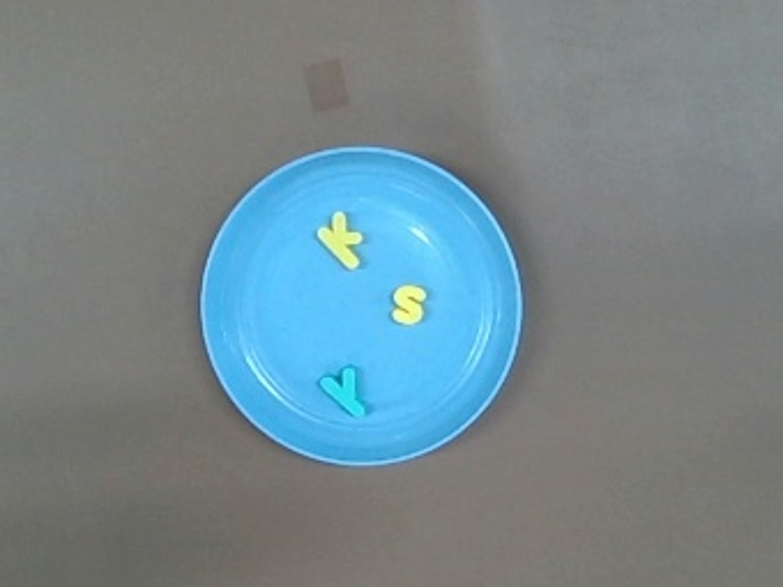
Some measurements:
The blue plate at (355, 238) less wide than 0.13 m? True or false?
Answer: False.
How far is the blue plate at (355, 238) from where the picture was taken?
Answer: From where the picture was taken, the blue plate at (355, 238) is about 56.2 cm away.
